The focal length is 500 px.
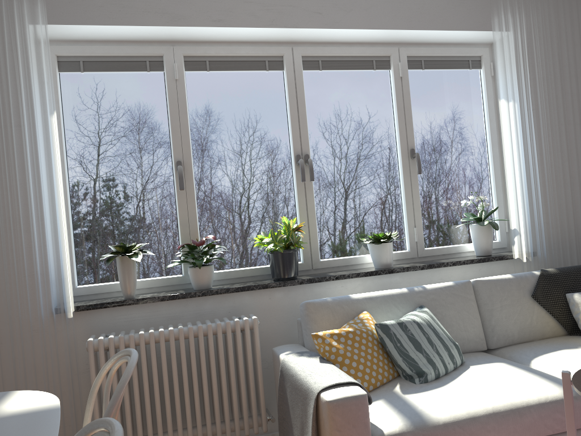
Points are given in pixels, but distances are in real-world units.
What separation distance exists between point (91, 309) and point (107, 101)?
1.23 m

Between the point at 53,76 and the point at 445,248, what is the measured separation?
2.72 m

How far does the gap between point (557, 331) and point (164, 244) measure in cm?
239

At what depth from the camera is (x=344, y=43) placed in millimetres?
3369

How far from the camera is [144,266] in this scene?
3.03m

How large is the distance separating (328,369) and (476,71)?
8.47 feet

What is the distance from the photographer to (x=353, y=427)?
6.10 feet

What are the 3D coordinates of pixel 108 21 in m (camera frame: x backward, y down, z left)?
(-2.78, -1.13, 1.00)

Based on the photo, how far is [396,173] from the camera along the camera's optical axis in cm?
347

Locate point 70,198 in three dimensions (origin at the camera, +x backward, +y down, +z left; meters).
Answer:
(-2.94, -0.16, 1.28)

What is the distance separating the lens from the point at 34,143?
8.55 feet

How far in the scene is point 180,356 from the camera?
8.70 feet

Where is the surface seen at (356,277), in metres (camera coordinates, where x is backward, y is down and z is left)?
(-3.07, 0.31, -0.40)

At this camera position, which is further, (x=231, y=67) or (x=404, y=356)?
(x=231, y=67)

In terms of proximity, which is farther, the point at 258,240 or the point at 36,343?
the point at 258,240

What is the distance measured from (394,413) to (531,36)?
8.87ft

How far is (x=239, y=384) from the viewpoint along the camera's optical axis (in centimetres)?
272

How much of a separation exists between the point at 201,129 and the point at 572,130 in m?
2.51

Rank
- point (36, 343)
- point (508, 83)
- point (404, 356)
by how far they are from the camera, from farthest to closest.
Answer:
1. point (508, 83)
2. point (36, 343)
3. point (404, 356)

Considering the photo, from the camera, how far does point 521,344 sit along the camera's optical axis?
113 inches

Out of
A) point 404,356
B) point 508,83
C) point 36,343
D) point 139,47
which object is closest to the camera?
point 404,356

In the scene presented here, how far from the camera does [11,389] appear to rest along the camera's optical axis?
2536mm

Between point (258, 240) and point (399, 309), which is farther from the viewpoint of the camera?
point (258, 240)
